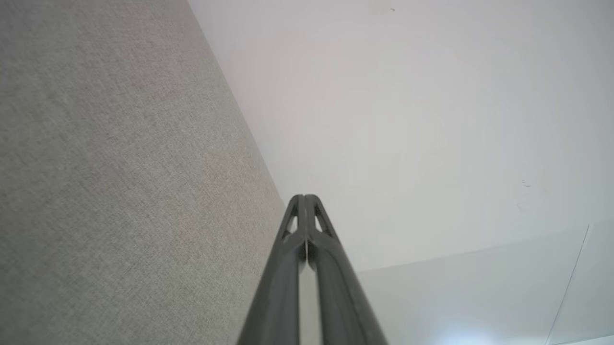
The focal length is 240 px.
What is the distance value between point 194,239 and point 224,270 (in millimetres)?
47

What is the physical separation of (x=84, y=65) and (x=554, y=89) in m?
0.747

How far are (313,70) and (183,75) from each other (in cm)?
31.7

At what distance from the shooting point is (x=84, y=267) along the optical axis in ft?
0.426

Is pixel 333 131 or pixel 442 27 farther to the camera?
pixel 333 131

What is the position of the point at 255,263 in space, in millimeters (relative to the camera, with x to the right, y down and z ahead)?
(-62, 119, 281)

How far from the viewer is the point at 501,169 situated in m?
0.584

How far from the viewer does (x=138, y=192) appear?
17.1 cm

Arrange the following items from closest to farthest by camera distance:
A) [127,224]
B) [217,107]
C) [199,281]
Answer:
[127,224]
[199,281]
[217,107]

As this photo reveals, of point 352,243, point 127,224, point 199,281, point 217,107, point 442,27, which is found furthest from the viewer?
point 352,243

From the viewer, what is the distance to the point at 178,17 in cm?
29.5

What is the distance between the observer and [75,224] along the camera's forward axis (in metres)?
0.130

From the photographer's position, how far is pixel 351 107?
1.809ft

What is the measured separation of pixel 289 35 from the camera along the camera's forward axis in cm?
48.4

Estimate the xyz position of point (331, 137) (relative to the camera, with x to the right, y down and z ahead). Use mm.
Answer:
(62, -69, 596)

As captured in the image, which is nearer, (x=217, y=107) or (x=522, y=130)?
(x=217, y=107)

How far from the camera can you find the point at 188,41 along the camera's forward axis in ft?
0.973

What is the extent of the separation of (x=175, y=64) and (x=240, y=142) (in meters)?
0.125

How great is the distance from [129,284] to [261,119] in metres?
0.472

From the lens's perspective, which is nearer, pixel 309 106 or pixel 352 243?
pixel 309 106

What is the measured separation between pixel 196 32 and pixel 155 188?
252 millimetres

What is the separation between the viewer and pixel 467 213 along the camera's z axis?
67.0 cm

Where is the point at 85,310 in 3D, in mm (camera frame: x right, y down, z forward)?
(-127, 84, 126)
